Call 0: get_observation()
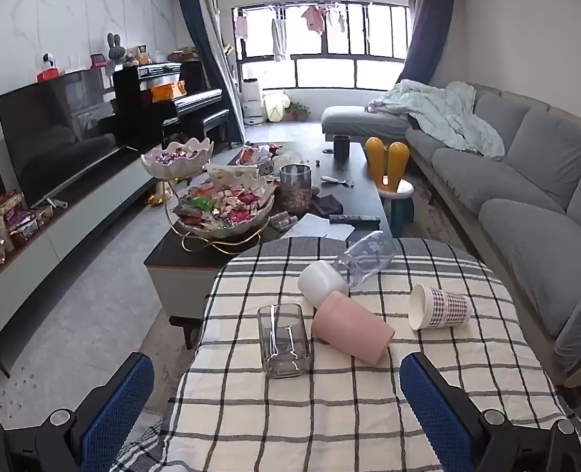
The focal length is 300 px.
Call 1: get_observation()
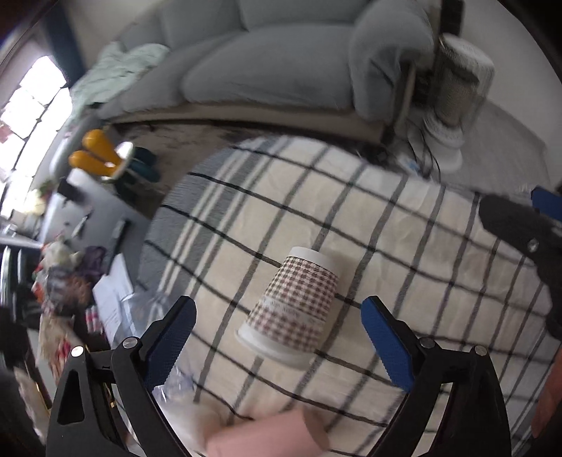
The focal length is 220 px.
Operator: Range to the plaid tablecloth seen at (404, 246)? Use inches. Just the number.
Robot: 7.9
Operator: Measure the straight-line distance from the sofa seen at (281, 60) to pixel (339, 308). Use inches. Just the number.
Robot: 26.6
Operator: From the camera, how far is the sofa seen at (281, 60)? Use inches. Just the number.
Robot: 19.3
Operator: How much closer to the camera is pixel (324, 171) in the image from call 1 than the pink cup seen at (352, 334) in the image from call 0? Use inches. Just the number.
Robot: 4.8
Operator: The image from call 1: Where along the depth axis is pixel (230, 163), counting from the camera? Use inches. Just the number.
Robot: 11.3
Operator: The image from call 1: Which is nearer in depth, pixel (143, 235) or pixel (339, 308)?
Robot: pixel (339, 308)
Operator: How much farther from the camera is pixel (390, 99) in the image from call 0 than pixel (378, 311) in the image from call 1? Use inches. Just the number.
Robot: 101.9
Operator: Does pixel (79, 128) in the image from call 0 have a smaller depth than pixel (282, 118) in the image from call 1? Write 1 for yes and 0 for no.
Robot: 0
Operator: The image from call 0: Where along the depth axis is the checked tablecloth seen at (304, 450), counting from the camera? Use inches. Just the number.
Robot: 11.1
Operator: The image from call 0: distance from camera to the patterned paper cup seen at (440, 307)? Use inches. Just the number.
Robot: 15.8
